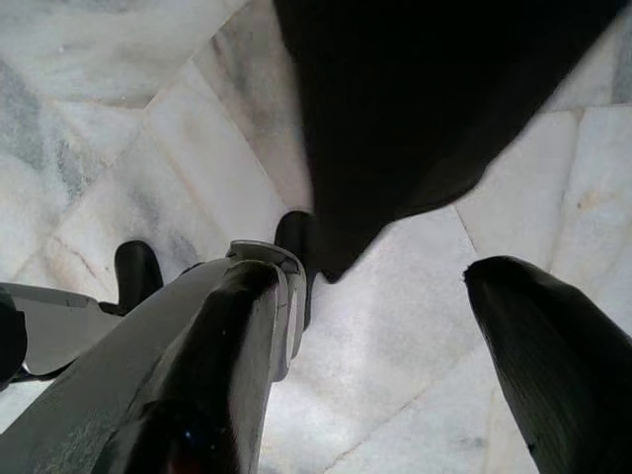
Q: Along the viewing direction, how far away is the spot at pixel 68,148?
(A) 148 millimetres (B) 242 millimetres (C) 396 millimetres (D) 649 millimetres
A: (D) 649 millimetres
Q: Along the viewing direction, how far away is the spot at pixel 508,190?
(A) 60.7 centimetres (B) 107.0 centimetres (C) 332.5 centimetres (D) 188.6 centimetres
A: (A) 60.7 centimetres
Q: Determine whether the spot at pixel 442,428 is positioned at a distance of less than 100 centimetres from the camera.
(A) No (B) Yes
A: (B) Yes
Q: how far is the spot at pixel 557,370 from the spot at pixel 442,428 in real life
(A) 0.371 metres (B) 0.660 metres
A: (B) 0.660 metres
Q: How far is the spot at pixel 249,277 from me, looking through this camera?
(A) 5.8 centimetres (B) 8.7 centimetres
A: (B) 8.7 centimetres
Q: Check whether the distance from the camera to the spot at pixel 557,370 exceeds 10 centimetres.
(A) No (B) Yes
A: (A) No
